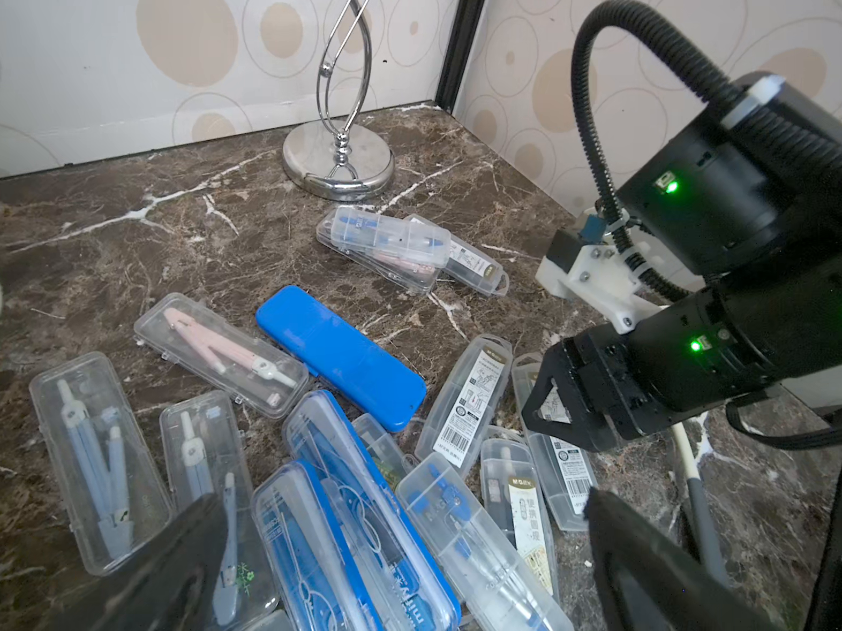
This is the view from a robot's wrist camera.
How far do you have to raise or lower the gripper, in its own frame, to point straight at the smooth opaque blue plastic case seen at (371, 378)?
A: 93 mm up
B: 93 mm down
B: 93 mm down
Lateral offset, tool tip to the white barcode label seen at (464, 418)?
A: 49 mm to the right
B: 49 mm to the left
A: 49 mm to the right
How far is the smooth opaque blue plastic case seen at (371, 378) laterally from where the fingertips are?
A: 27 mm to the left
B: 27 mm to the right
A: 27 mm to the left
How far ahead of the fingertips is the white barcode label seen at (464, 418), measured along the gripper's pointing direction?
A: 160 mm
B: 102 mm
A: 160 mm
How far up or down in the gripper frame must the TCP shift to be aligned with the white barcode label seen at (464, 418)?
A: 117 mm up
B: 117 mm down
B: 117 mm down
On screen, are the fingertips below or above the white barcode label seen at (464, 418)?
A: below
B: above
A: below
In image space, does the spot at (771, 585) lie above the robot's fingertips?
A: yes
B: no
B: no
